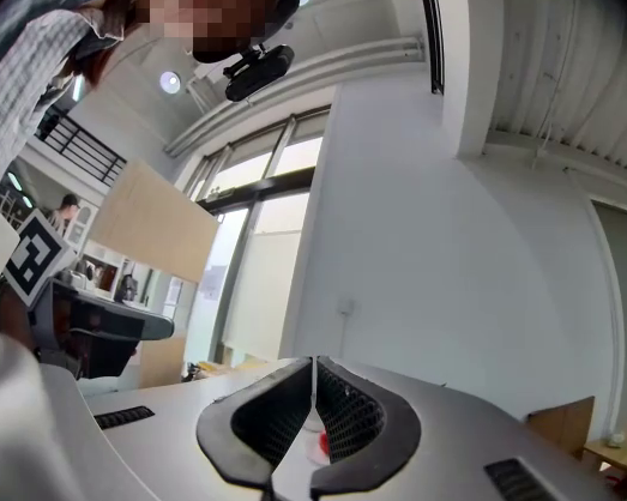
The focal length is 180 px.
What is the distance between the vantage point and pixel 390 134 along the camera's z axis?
56.46 inches

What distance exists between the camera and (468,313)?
70.4cm

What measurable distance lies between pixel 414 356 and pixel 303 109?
155.68 inches

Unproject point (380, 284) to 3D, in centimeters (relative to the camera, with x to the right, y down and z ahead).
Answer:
(37.1, 18.4, 95.1)

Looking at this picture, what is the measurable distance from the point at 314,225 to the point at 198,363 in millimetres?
1381

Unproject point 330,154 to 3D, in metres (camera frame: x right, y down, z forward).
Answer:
(0.155, -0.905, 1.609)

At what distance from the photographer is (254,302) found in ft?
5.383

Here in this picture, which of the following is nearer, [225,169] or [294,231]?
[294,231]

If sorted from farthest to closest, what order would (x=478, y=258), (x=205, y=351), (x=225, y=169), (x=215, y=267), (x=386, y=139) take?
(x=225, y=169)
(x=215, y=267)
(x=205, y=351)
(x=386, y=139)
(x=478, y=258)

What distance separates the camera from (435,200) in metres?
1.024

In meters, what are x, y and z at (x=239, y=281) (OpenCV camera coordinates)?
(-0.803, 0.320, 1.849)

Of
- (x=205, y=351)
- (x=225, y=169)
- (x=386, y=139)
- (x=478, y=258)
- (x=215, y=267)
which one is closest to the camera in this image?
(x=478, y=258)

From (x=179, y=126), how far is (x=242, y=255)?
509.4 cm

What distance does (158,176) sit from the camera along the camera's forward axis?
1113mm

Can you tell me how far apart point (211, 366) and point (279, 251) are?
1.174 meters

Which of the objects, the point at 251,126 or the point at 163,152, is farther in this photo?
the point at 163,152

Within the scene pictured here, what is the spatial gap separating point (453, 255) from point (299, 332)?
3.256 feet

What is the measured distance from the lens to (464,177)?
1002 mm

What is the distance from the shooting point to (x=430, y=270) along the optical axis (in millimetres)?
873

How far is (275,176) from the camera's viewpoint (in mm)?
2196

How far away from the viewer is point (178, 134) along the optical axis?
4115mm

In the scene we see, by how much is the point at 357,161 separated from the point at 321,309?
1.211m
